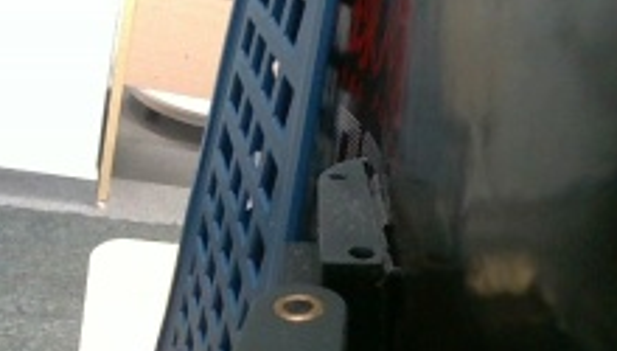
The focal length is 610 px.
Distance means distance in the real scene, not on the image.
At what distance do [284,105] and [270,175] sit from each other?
0.02 m

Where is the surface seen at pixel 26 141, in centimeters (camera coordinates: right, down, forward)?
(-65.5, -7.8, 142.2)

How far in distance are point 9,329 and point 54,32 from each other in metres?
0.63

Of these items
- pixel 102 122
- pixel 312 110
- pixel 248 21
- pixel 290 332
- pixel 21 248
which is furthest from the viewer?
pixel 102 122

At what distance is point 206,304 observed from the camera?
207mm

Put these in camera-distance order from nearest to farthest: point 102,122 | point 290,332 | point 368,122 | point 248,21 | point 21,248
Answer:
point 290,332 → point 368,122 → point 248,21 → point 21,248 → point 102,122

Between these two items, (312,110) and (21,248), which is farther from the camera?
(21,248)

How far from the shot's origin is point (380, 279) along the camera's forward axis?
0.09 metres

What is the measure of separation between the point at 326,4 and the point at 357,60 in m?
0.02

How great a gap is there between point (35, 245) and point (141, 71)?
45.8 centimetres

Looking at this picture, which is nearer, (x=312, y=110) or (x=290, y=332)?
(x=290, y=332)

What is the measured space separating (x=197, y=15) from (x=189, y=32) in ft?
0.14

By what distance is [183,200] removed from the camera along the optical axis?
167.4 cm

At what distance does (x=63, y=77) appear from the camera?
1370 millimetres

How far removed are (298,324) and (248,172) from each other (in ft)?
0.35

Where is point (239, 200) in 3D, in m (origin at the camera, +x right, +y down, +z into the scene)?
(-0.020, 0.007, 0.180)

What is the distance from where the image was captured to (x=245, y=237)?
0.17m

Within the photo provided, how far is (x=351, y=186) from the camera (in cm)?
10.4

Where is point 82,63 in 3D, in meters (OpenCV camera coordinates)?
(-0.503, -0.251, 1.363)

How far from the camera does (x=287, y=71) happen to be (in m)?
0.15

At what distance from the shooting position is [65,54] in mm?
1347

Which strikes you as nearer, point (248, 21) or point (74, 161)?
point (248, 21)

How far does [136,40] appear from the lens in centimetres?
139.6
